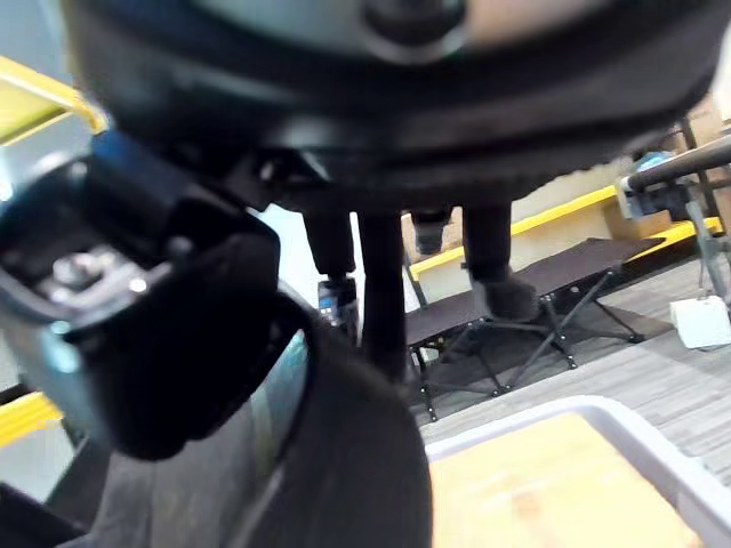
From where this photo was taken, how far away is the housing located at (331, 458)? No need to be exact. Roughly 69mm
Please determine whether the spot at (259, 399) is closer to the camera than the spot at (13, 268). Nope
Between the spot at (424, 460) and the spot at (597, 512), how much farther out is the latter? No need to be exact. Roughly 161mm
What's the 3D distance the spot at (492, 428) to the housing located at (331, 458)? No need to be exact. Roughly 367mm
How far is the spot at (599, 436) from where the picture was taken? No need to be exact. Roughly 317mm
